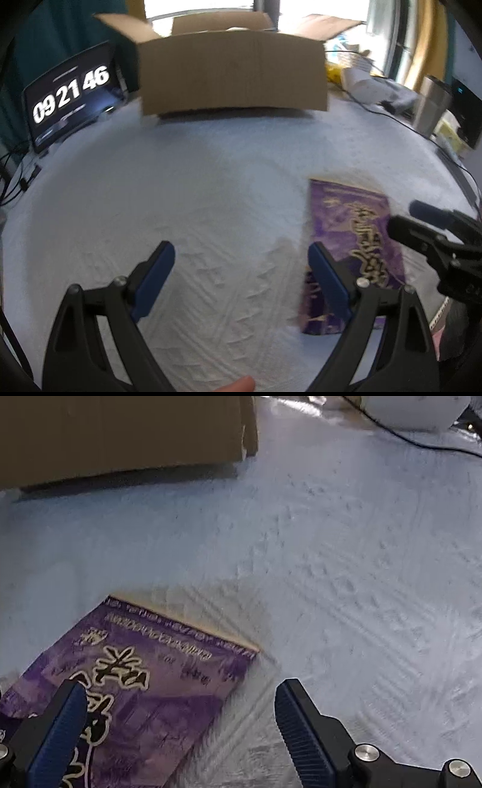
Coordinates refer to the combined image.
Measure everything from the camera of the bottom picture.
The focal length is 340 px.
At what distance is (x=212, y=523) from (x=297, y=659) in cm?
11.7

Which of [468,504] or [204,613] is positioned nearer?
[204,613]

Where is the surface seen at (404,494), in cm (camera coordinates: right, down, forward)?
(12.5, -7.1, 22.8)

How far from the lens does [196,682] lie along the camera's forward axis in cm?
14.2

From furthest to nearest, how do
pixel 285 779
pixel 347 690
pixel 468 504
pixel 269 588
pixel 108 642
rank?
pixel 468 504 > pixel 269 588 > pixel 108 642 > pixel 347 690 > pixel 285 779

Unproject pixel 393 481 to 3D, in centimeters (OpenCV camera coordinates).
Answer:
(12.2, -8.4, 24.1)

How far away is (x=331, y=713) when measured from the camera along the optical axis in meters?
0.133

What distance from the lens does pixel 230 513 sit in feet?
0.770

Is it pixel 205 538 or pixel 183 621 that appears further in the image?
pixel 205 538

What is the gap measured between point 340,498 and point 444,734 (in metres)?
0.171

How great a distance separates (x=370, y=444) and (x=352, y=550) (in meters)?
0.156

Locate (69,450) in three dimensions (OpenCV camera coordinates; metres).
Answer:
(-0.139, -0.120, 0.243)

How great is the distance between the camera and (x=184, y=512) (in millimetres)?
242

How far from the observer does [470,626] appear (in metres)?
0.148

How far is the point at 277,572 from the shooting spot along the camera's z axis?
0.628ft

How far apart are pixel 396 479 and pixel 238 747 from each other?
22.6cm

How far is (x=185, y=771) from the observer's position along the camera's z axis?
0.397 ft

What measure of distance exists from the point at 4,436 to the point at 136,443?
0.136m

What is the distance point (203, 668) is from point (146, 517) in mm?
143

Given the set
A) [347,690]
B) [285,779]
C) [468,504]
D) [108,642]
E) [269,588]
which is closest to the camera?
[285,779]

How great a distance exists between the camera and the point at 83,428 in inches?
9.19

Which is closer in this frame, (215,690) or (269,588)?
(215,690)

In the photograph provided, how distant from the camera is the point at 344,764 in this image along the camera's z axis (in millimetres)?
73
